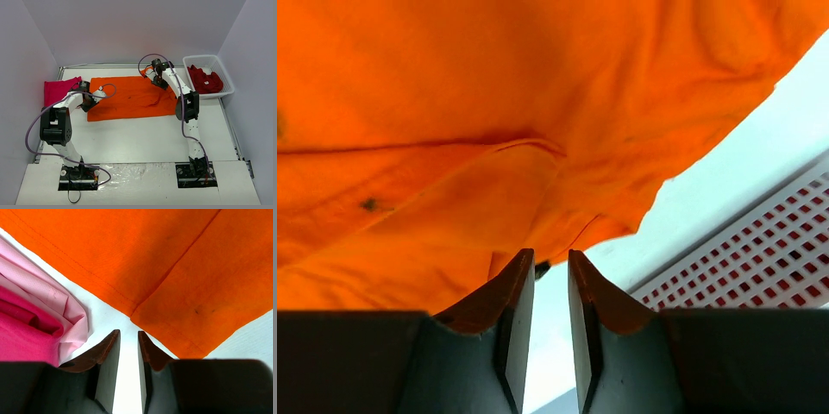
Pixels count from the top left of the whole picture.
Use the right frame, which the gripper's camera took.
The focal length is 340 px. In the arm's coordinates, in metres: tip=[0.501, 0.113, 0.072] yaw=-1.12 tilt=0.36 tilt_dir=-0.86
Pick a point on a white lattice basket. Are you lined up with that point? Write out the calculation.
White lattice basket: pixel (768, 258)
Going straight down, the gripper lands at: (517, 180)
Gap right in the image ~ 0.175 m
Gap up in the image ~ -0.091 m
Image right, in the arm's axes = (cos(yaw), sin(yaw)) = (cos(-1.12), sin(-1.12)) = (0.436, -0.900)
Image up, in the arm's axes = (-sin(yaw), cos(yaw)) = (0.900, 0.436)
Move = gap right * image right + gap up * image up = 0.175 * (0.436, -0.900) + (-0.091) * (0.900, 0.436) = (-0.006, -0.197) m
New position = tip + move = (0.501, 0.113) + (-0.006, -0.197) = (0.495, -0.084) m
Length of the move = sqrt((-0.006)**2 + (-0.197)**2) = 0.197 m
Lined up (within 0.02 m)? 0.197 >= 0.02, so no
